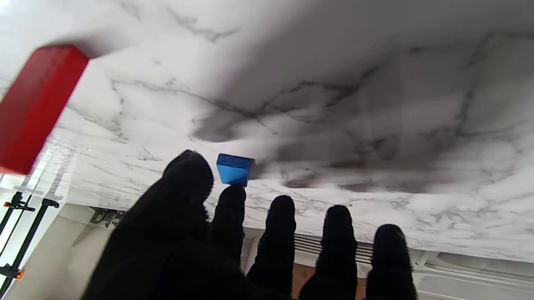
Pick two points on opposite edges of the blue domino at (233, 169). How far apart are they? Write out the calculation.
Actual span ~ 2.0 cm
Edges: (217, 167), (248, 172)
Span in the image = sqrt((248 - 217)**2 + (172 - 167)**2) = 31 px
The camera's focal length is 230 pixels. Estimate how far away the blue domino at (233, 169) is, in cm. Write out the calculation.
Depth = focal length * actual span / span in the image = 230 * 2.0 / 31 = 14.8 cm
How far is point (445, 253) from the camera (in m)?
0.39
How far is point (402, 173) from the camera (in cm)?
12.1
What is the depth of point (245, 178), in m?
0.15
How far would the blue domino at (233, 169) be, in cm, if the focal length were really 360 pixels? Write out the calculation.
Depth = focal length * actual span / span in the image = 360 * 2.0 / 31 = 23.2 cm
